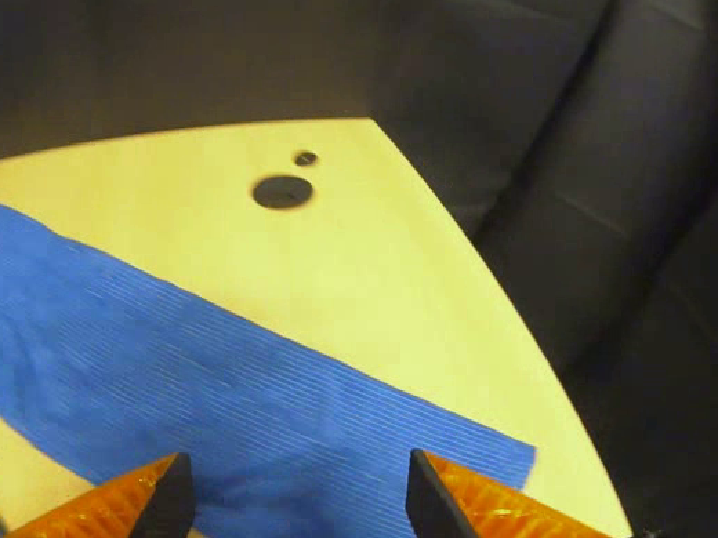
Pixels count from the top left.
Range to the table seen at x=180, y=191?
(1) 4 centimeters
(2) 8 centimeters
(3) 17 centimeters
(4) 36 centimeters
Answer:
4
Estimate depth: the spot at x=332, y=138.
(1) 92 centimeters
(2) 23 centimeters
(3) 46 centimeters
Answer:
3
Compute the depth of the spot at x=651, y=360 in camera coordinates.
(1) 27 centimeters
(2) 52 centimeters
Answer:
2
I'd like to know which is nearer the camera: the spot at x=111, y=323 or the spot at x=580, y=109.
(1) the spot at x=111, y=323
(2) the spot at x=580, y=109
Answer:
1
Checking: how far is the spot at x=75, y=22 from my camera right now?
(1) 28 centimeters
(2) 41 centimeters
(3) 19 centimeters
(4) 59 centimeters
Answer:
1
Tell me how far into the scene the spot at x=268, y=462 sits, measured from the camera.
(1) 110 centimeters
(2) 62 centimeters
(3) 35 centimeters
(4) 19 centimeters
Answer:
4
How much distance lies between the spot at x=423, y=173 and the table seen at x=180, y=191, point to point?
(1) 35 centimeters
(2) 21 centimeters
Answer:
1
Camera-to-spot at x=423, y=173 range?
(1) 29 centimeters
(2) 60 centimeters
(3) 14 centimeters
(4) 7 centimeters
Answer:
2
